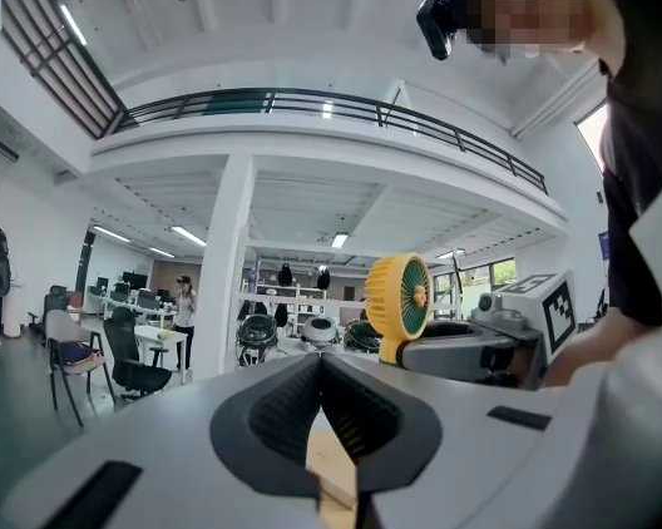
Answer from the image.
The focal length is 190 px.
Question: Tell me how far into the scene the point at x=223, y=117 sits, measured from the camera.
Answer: 1.36 meters.

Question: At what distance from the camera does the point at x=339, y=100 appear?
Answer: 2.01 meters.

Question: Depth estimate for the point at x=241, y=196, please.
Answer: 1.36 meters.

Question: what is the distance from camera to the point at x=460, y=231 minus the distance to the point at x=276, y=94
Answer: 1.30 meters.

